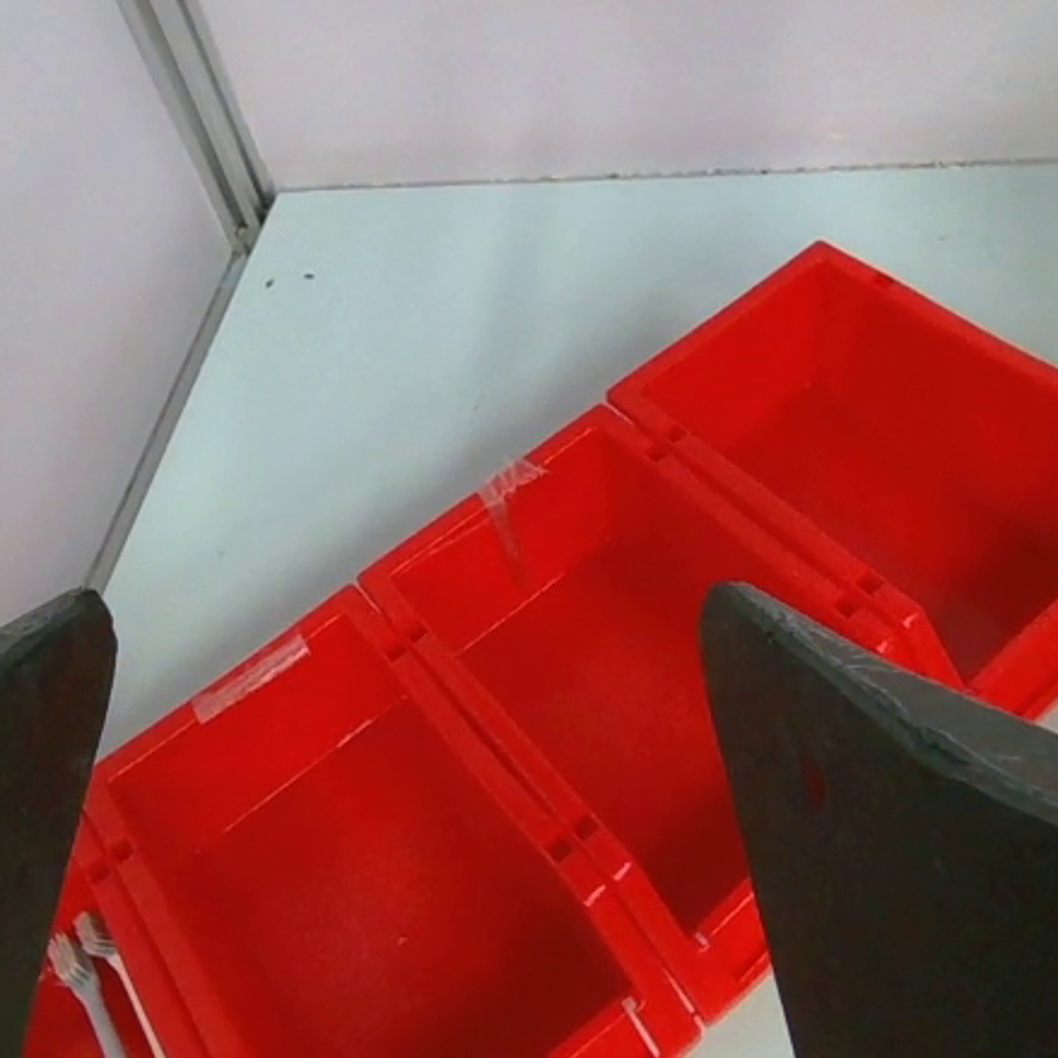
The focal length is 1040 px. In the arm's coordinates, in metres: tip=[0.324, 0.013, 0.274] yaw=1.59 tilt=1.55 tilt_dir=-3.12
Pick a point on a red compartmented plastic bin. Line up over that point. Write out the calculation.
Red compartmented plastic bin: at (543, 589)
Going straight down, the gripper lands at: (584, 1008)
Offset right in the image ≈ 0.000 m
Offset up in the image ≈ 0.165 m
Image right, in the arm's axes = (cos(yaw), sin(yaw)) = (cos(1.59), sin(1.59)) = (-0.019, 1.000)
Image up, in the arm's axes = (-sin(yaw), cos(yaw)) = (-1.000, -0.019)
Move = offset right × image right + offset up × image up = 0.000 × (-0.019, 1.000) + 0.165 × (-1.000, -0.019) = (-0.165, -0.003) m
New position = tip + move = (0.324, 0.013) + (-0.165, -0.003) = (0.159, 0.010) m
Distance to move = √((-0.165)² + (-0.003)²) = 0.165 m
Lined up to begin with (within 0.02 m)? 0.165 ≥ 0.02, so no
